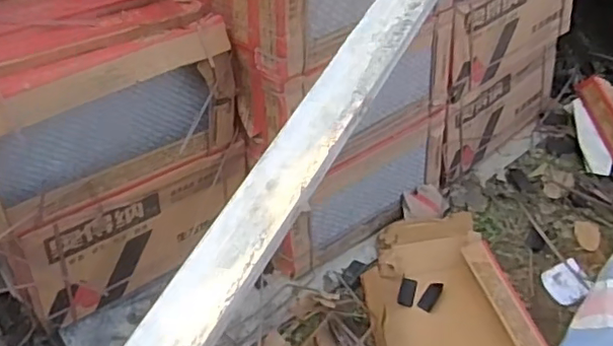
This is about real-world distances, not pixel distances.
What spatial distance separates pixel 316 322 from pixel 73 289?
0.640 meters

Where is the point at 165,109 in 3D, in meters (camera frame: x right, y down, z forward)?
(-0.336, -0.152, 1.332)

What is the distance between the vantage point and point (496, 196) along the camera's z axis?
76.32 inches

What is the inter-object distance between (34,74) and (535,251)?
4.878 feet

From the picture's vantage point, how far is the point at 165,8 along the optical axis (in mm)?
1307

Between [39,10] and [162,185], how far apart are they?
493 millimetres

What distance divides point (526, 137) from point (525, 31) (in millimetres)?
422

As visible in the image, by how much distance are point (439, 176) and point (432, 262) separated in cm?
28.1

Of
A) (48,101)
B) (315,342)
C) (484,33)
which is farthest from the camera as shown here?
(484,33)

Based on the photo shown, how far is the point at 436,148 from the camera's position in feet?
5.827

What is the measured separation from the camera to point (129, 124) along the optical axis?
4.174ft

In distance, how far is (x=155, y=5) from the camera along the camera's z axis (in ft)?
4.235

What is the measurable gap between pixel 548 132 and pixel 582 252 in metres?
0.436

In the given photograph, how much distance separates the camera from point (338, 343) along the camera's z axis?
4.949ft

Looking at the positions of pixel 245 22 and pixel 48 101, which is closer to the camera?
pixel 48 101

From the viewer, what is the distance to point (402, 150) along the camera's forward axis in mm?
1684

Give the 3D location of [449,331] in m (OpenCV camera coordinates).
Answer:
(0.366, 0.411, 1.598)

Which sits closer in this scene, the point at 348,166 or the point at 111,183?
the point at 111,183

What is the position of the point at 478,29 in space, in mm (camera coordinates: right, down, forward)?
(479, -406, 1676)

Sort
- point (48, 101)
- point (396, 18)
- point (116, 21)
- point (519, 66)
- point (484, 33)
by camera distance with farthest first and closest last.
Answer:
point (519, 66), point (484, 33), point (116, 21), point (48, 101), point (396, 18)

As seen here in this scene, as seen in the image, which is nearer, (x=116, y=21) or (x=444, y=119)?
(x=116, y=21)

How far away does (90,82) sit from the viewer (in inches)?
44.64

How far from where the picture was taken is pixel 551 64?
6.712 feet
